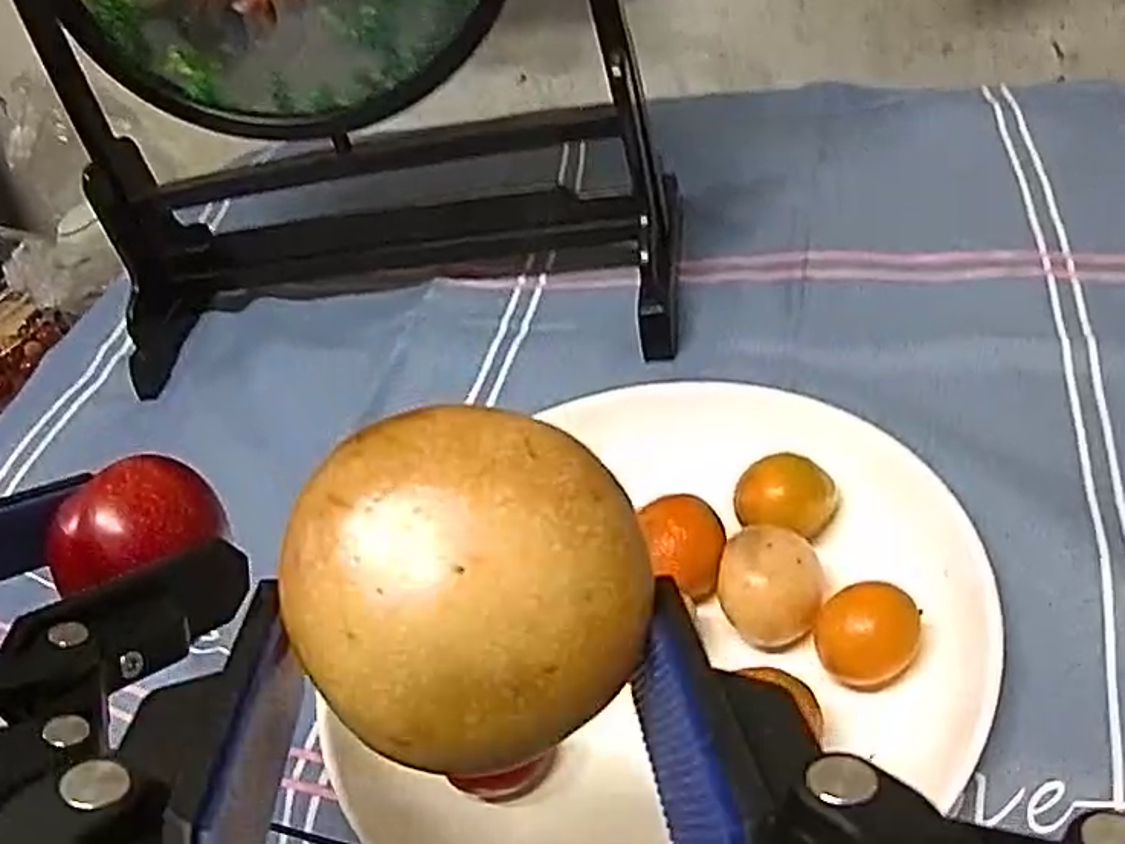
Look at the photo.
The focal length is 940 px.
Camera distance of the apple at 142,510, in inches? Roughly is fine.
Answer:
7 in.
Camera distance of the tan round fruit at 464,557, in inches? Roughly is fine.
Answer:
4 in.
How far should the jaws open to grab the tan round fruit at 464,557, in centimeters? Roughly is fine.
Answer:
4 cm.
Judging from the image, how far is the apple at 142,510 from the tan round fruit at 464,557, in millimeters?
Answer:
104 mm.
